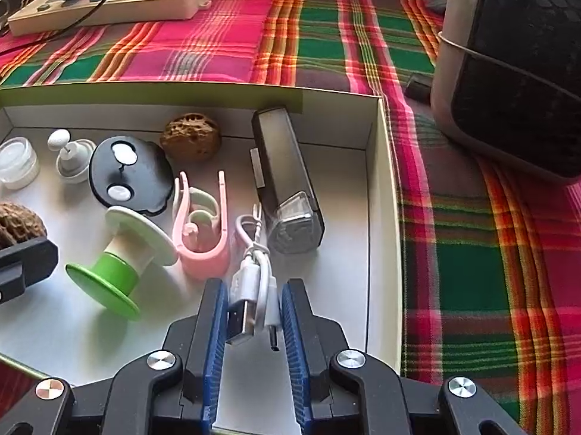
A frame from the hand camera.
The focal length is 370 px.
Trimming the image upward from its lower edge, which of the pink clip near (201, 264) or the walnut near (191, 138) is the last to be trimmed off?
the walnut
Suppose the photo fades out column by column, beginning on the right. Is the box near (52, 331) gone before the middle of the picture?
no
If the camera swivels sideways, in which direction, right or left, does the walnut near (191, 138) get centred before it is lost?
left
